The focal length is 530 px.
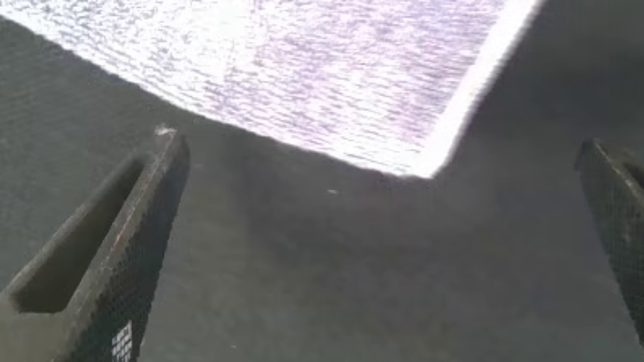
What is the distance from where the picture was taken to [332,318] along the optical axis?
7.39 inches

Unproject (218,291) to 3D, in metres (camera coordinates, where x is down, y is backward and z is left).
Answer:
(0.038, -0.183, 0.035)

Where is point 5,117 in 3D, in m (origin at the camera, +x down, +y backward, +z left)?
(-0.018, -0.153, 0.090)

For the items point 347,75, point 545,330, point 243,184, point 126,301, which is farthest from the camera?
point 545,330

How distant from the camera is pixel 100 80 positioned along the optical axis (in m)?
0.146

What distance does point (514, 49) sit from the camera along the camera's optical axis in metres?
0.136

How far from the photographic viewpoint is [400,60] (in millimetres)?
133

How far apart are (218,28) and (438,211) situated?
8.4cm

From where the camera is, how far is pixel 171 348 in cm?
19.8

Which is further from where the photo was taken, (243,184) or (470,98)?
(243,184)

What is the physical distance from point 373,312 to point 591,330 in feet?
0.261

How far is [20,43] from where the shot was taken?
0.464 ft

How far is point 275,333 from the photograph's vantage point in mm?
192

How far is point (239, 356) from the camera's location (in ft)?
0.653

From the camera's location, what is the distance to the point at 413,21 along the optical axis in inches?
5.05

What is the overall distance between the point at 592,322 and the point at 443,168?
0.086m

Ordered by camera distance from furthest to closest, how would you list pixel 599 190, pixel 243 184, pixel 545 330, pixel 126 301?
pixel 545 330, pixel 243 184, pixel 599 190, pixel 126 301

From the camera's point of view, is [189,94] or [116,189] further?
[189,94]

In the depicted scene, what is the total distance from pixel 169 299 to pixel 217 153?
0.202 ft

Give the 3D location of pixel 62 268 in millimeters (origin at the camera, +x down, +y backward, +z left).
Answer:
(15, -89, 43)

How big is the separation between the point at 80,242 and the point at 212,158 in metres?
0.067

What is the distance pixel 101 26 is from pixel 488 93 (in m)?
0.101

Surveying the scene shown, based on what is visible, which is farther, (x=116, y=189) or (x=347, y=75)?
(x=347, y=75)
